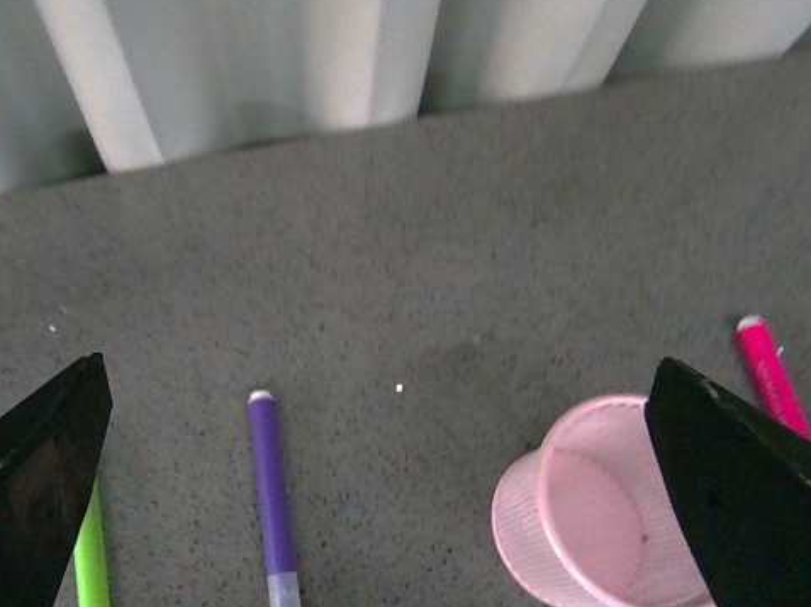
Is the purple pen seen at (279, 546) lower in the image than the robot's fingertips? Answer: Yes.
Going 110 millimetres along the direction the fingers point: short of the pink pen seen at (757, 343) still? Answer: Yes.
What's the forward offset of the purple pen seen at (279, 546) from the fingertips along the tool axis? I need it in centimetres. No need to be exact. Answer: 15 centimetres.
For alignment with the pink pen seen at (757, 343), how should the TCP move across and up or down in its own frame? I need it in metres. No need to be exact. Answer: Right: 0.27 metres, then down: 0.19 metres.
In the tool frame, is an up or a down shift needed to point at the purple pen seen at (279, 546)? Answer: Down.
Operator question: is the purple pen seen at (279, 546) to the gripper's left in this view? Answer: Yes.
